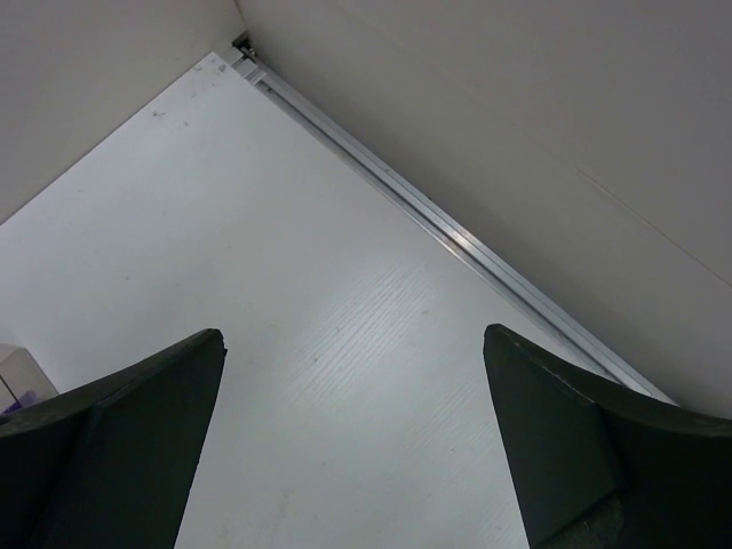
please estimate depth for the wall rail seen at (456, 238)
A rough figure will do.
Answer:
20 inches
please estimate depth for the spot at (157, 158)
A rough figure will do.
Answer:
21 inches
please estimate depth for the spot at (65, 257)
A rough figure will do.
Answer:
20 inches
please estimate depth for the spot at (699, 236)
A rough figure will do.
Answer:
11 inches
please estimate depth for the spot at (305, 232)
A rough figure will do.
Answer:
20 inches
